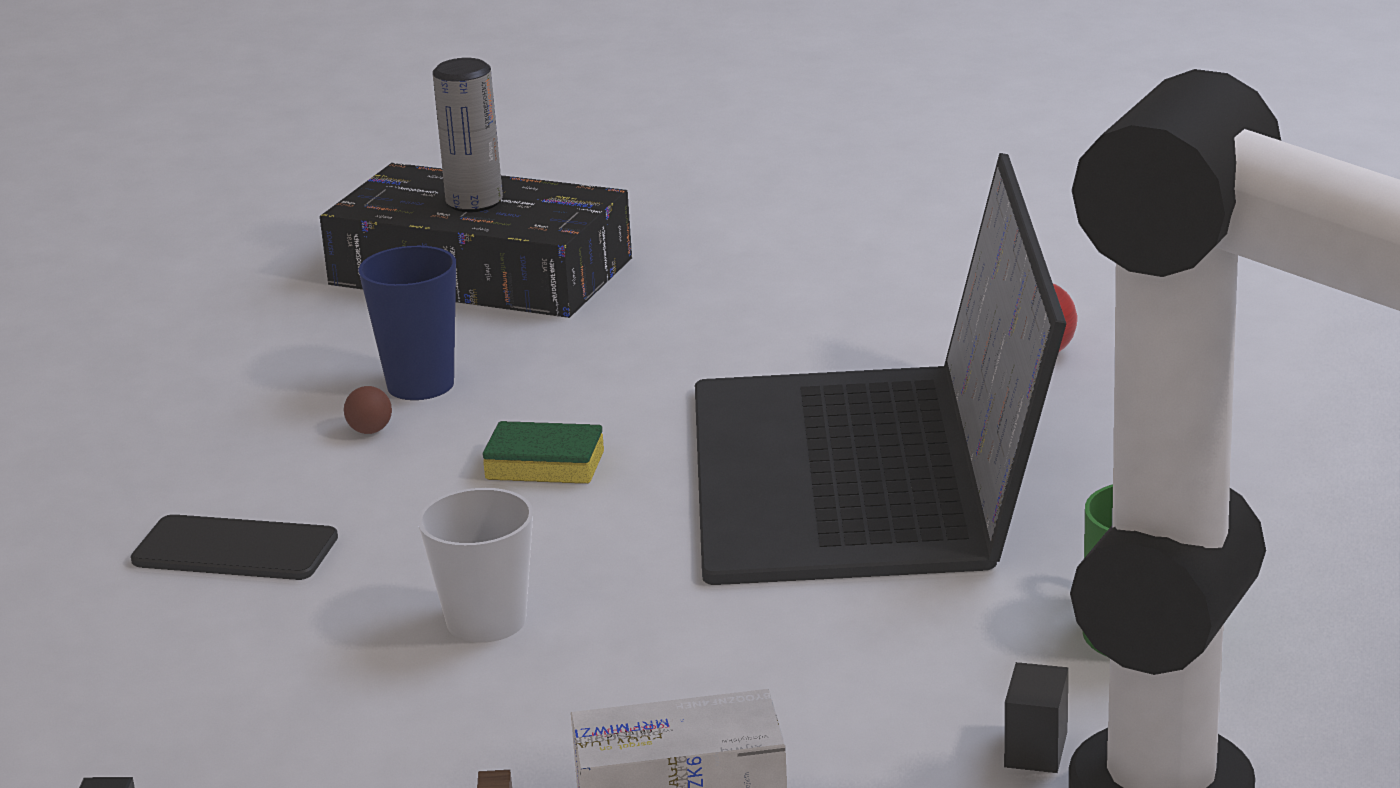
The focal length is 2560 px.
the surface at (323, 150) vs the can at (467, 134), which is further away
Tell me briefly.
The surface at (323, 150) is the more distant one.

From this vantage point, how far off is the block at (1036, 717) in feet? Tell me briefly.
The depth is 5.4 feet.

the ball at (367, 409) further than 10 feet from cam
no

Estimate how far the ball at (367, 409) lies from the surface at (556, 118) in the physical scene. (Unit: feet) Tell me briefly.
roughly 2.4 feet

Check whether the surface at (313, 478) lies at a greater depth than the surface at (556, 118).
no

